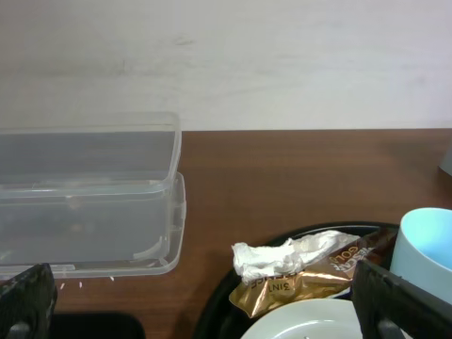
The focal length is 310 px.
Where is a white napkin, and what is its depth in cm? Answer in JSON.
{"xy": [260, 262], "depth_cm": 27.5}
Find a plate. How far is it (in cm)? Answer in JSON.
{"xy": [314, 318], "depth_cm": 25.1}
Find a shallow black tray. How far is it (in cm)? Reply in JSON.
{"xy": [225, 323], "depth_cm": 25.2}
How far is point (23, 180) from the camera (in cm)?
46.0
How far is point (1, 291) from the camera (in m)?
0.07
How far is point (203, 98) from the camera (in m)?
0.60
